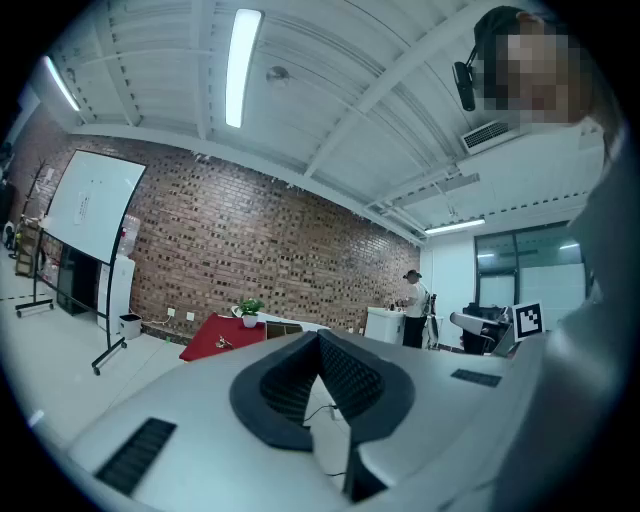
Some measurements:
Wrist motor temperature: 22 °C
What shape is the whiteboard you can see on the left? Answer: The whiteboard is rectangular.
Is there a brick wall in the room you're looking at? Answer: Yes, there is.
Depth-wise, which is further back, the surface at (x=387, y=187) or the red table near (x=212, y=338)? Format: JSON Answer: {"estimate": "surface at (x=387, y=187)"}
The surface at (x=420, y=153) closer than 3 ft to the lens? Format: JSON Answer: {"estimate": false}
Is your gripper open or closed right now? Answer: It's open.
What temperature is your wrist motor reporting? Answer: 22 °C
